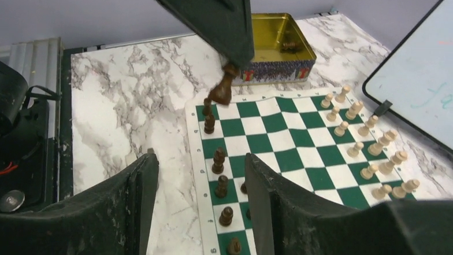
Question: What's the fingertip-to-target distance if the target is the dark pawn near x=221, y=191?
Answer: Around 0.207m.

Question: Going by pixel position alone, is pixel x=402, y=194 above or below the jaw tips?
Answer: Below.

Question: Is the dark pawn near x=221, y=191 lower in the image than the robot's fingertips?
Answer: Yes.

